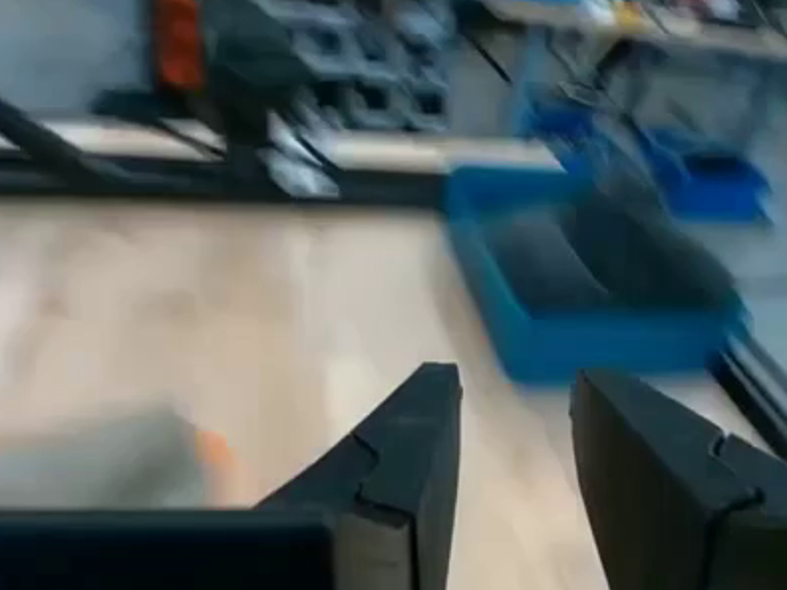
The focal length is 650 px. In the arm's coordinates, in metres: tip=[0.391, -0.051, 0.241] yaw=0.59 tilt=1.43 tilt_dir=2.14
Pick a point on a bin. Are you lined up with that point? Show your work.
Bin: at (593, 285)
Spot straight below the gripper: below the image
Offset right in the image ≈ 0.123 m
Offset up in the image ≈ 0.353 m
Image right, in the arm's axes = (cos(yaw), sin(yaw)) = (cos(0.59), sin(0.59)) = (0.831, 0.556)
Image up, in the arm's axes = (-sin(yaw), cos(yaw)) = (-0.556, 0.831)
Move = offset right × image right + offset up × image up = 0.123 × (0.831, 0.556) + 0.353 × (-0.556, 0.831) = (-0.094, 0.362) m
New position = tip + move = (0.391, -0.051) + (-0.094, 0.362) = (0.297, 0.311) m
Length of the move = √((-0.094)² + 0.362²) = 0.374 m
Lined up (within 0.02 m)? 0.374 ≥ 0.02, so no
